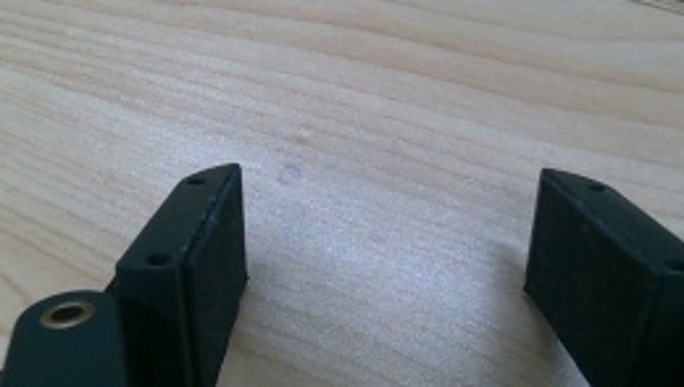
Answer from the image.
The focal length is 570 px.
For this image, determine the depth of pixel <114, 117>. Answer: approx. 5.1 in
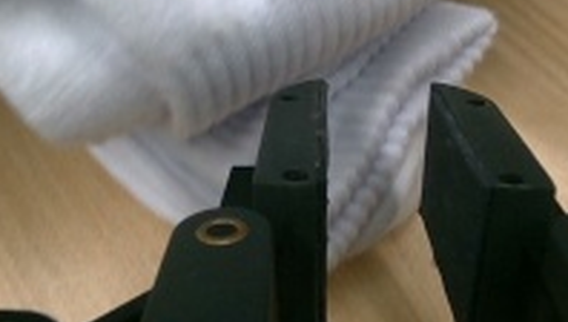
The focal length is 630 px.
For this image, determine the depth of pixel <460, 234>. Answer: approx. 3.1 in
